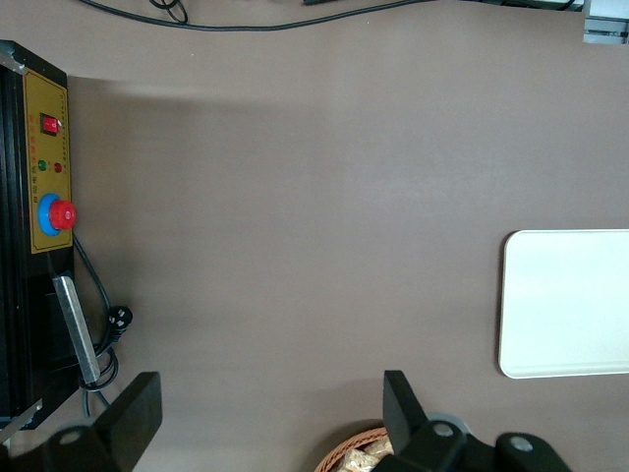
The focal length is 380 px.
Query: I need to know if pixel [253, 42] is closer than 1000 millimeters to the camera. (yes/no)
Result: yes
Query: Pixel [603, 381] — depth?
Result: about 68.2 centimeters
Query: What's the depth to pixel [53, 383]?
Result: about 49.9 centimeters
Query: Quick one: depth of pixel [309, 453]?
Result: about 63.8 centimeters
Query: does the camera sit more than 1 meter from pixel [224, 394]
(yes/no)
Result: no
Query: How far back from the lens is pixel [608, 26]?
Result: about 61.3 centimeters
